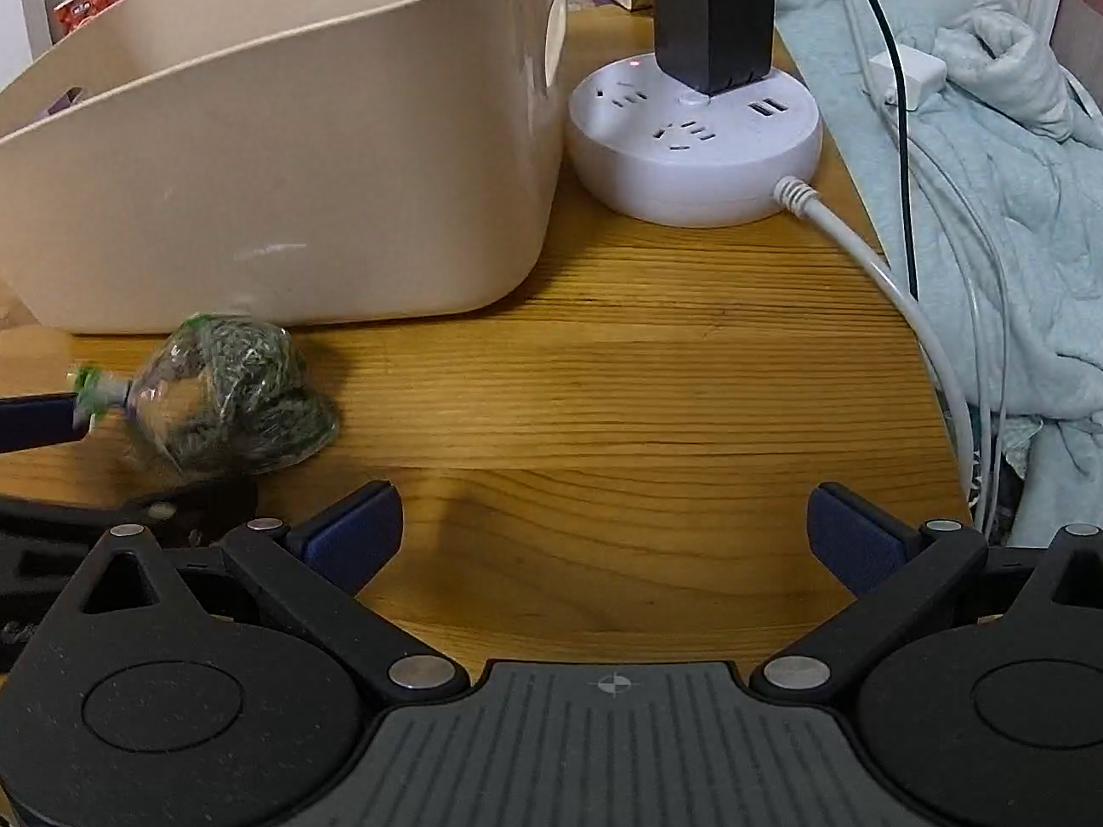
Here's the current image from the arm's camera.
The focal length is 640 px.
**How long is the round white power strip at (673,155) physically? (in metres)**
0.105

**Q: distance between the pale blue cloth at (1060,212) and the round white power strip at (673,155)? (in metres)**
0.358

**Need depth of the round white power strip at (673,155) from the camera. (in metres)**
0.238

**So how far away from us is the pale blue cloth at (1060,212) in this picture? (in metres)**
0.395

